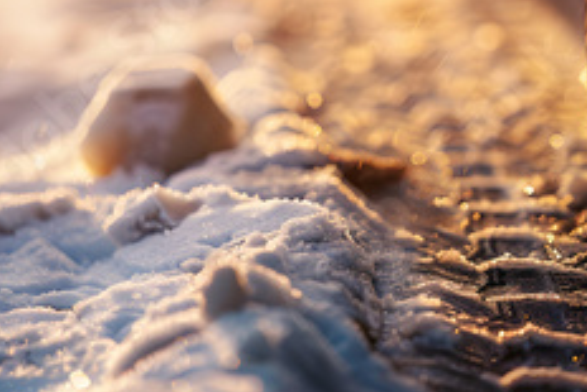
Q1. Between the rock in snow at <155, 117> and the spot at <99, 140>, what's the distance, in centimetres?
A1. 3.9 centimeters

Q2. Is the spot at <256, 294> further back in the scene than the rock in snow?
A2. no

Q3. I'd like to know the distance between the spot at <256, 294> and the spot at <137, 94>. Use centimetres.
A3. 31.1 centimeters

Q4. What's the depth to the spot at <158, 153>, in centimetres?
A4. 76.2 centimeters

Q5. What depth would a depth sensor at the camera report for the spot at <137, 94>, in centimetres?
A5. 78.2 centimeters

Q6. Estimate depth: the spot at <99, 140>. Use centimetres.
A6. 76.7 centimeters

